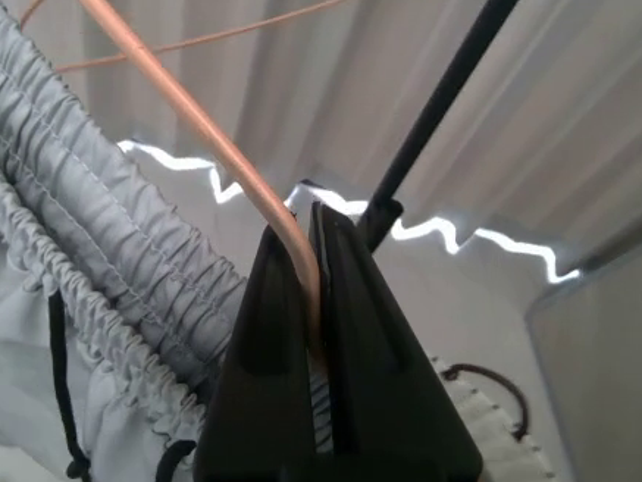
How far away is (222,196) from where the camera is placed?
1.370m

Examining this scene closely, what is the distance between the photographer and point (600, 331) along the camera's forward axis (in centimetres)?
128.3

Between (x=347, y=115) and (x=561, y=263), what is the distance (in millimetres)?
862

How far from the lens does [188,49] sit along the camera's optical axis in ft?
3.577

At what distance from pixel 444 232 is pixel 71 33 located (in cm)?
118.3

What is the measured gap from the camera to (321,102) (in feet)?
3.876

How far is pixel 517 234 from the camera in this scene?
1.562 meters

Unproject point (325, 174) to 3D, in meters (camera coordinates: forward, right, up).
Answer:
(1.393, 0.006, 0.195)

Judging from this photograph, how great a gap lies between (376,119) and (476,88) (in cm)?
23.8

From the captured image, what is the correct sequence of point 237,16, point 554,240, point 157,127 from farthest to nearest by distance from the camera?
point 554,240 → point 157,127 → point 237,16

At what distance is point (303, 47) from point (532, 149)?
64.6cm

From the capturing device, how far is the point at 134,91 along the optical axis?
1.198 m

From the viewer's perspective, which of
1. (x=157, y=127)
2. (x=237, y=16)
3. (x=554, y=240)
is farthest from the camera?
(x=554, y=240)

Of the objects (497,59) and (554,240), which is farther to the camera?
(554,240)

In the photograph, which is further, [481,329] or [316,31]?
[481,329]

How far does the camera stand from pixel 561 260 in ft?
5.184

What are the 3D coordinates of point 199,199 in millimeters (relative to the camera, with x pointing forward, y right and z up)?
(1340, -355, 122)

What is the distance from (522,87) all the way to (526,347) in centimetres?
73.8

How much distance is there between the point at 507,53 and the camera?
3.521 ft

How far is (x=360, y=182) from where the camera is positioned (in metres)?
1.407

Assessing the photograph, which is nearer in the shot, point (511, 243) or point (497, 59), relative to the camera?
point (497, 59)

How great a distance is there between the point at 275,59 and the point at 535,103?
61.9 cm

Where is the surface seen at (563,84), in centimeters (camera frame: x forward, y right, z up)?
(113.5, 54.1, 35.4)
